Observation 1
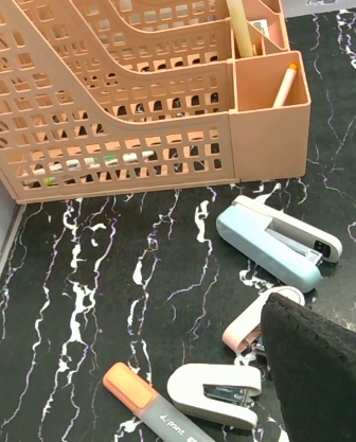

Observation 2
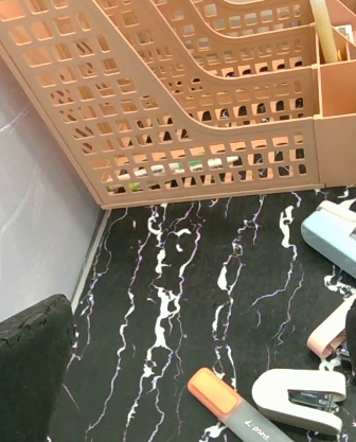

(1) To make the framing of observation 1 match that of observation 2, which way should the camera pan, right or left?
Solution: left
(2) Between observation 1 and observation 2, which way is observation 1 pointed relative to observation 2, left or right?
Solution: right
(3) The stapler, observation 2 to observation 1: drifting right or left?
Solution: left
